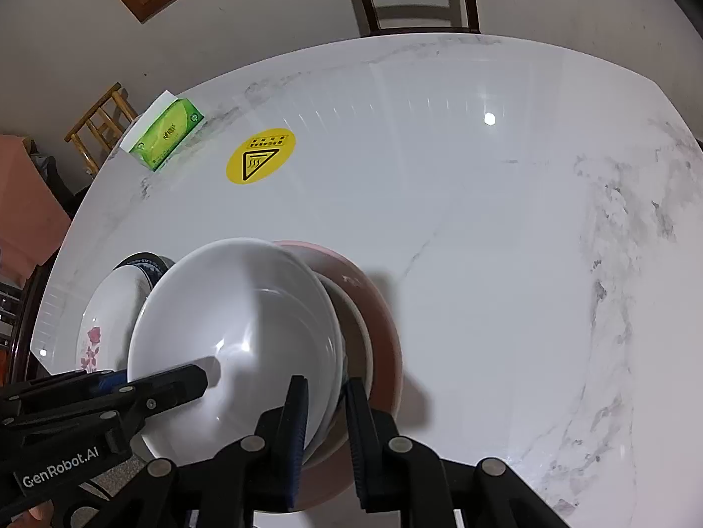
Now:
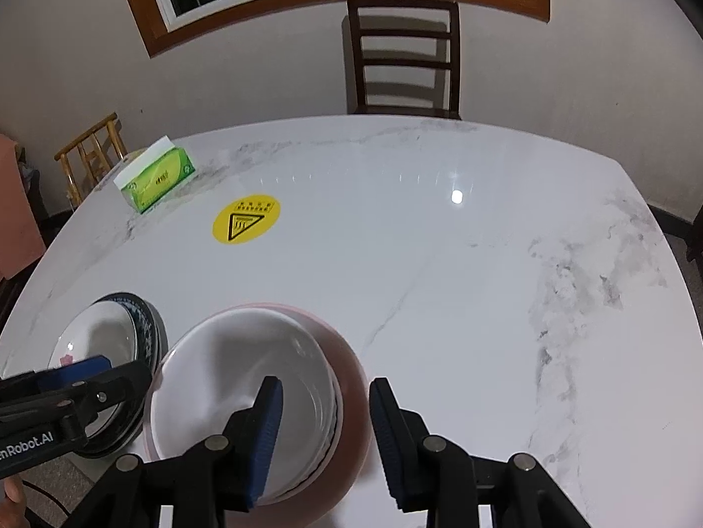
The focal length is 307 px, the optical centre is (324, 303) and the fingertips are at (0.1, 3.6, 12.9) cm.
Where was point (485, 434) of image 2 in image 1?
[533, 383]
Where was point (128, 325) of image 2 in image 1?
[146, 287]
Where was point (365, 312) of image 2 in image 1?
[392, 248]
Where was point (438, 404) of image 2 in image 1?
[479, 349]
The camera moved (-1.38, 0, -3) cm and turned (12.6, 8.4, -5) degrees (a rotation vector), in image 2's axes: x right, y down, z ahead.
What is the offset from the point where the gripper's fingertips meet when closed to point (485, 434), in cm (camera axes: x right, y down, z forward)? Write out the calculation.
Same point in image 1: (533, 383)
Lens distortion: too large to triangulate
Depth ≈ 20.2 cm
Right of the camera ≈ 12.8 cm
Down from the camera ≈ 10.3 cm
Offset = (right, down, depth) - fingertips = (12.8, 10.3, 20.2) - (0.1, 3.6, 12.9) = (12.7, 6.7, 7.3) cm
Between the fingers? no
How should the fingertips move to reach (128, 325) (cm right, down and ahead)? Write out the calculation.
Same point in image 1: (146, 287)
Lens distortion: too large to triangulate
Depth ≈ 27.8 cm
Right of the camera ≈ -20.9 cm
Down from the camera ≈ 2.3 cm
Offset = (right, down, depth) - fingertips = (-20.9, 2.3, 27.8) - (0.1, 3.6, 12.9) = (-21.0, -1.3, 14.9) cm
Between the fingers? no
